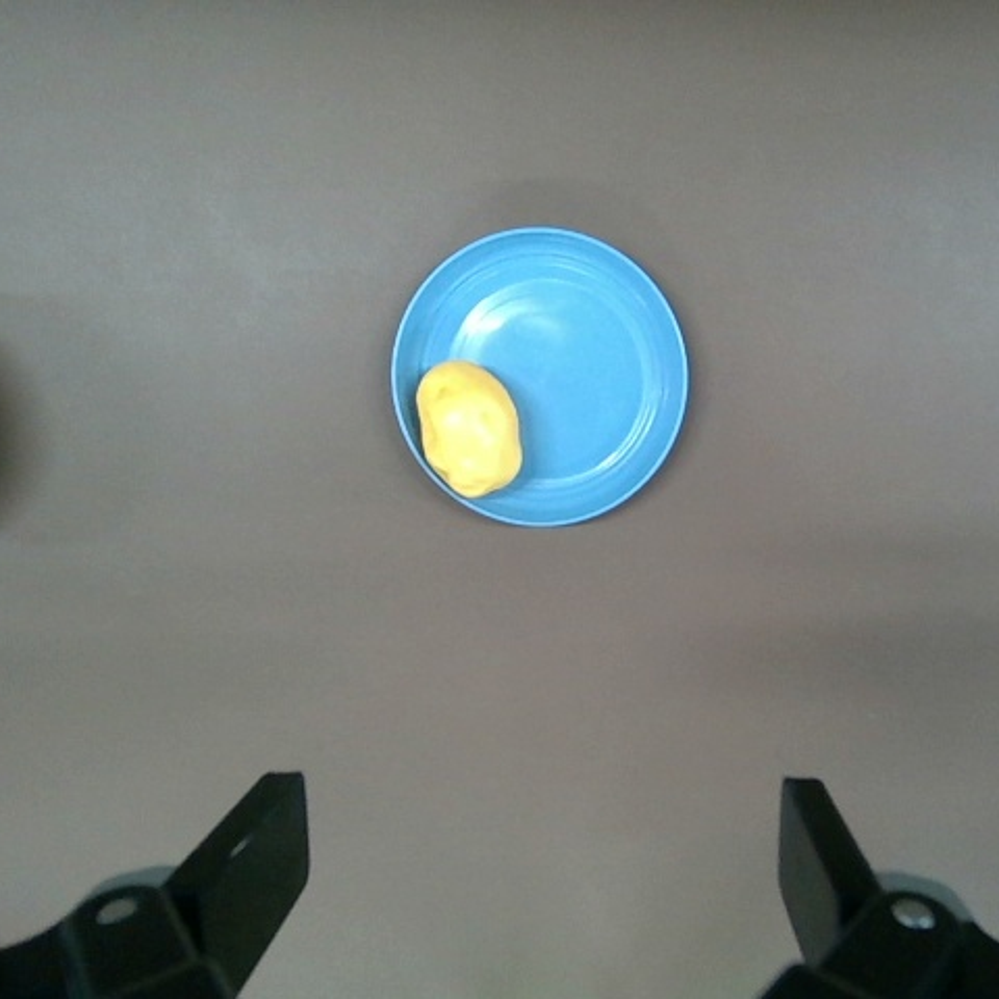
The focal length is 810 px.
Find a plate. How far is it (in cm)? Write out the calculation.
Location: (546, 306)
Endpoints: (540, 227), (540, 525)
Span in the image = 525 − 227 = 298 px
Real span ≈ 20.1 cm
Depth = focal length × real span / span in the image = 810 × 20.1 / 298 = 54.6 cm
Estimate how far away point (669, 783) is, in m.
0.61
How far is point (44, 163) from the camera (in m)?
0.54
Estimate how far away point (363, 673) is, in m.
0.60
